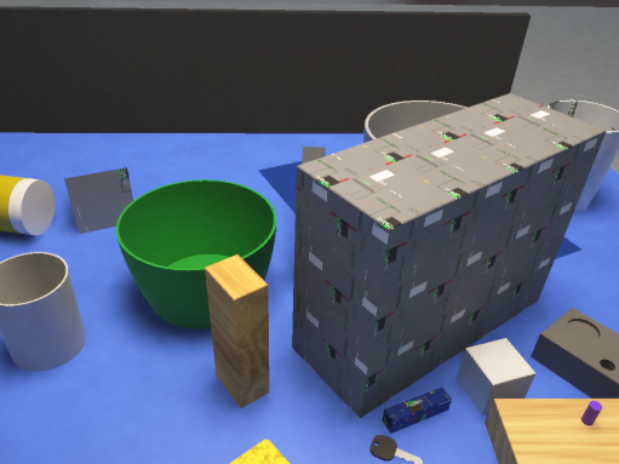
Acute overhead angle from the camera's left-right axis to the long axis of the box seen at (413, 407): 26°
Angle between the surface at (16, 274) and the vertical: 1°
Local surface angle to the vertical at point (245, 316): 0°
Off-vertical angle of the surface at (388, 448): 89°
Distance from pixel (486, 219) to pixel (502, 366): 0.13 m
